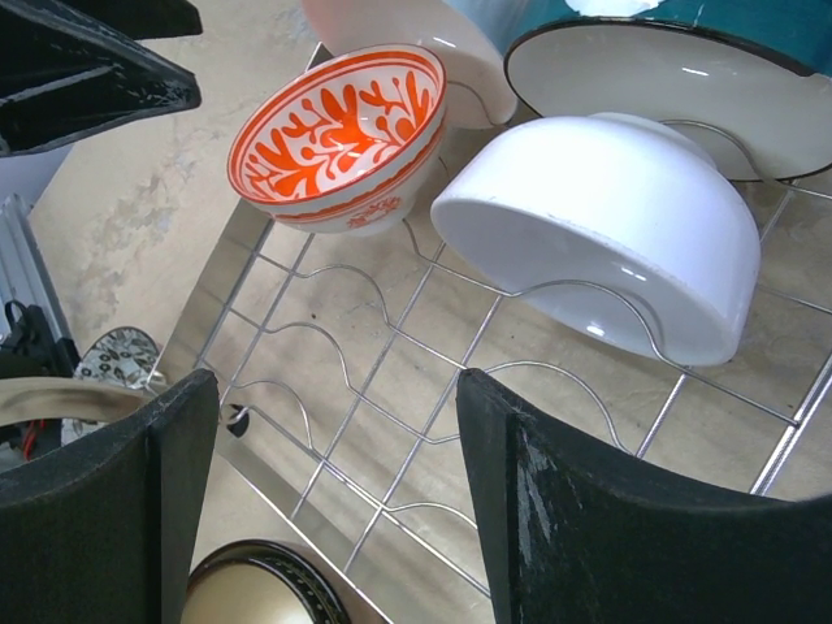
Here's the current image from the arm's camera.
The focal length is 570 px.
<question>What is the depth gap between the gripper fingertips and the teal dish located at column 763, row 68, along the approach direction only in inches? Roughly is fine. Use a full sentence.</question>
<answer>Along the gripper's pointing direction, the teal dish located at column 763, row 68 lies ahead of the fingertips by 4 inches.</answer>
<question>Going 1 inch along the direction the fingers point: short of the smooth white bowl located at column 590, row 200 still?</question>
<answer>Yes.</answer>
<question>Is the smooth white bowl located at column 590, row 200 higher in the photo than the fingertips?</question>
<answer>Yes.</answer>
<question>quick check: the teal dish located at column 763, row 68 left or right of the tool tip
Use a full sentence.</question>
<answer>Compared with the jaws, the teal dish located at column 763, row 68 is off to the right.</answer>
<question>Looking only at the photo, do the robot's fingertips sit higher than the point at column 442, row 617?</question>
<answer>Yes.</answer>
